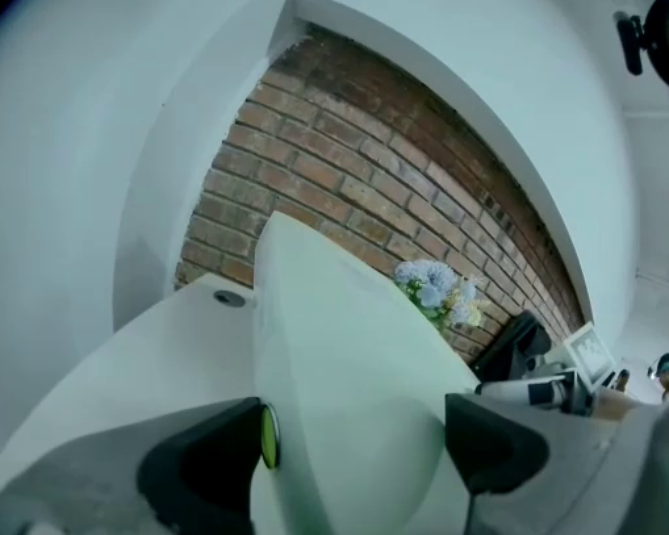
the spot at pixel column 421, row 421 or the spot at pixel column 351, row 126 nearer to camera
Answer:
The nearer one is the spot at pixel column 421, row 421.
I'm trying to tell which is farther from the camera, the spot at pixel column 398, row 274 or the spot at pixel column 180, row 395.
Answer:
The spot at pixel column 398, row 274 lies farther out.
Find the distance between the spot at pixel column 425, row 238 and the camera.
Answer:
The depth is 52.0 centimeters.
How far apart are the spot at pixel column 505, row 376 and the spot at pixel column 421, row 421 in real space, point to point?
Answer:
About 75.2 centimeters apart.
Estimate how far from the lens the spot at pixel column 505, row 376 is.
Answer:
About 48.2 centimeters.
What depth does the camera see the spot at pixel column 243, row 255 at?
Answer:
Looks like 46.0 centimeters.
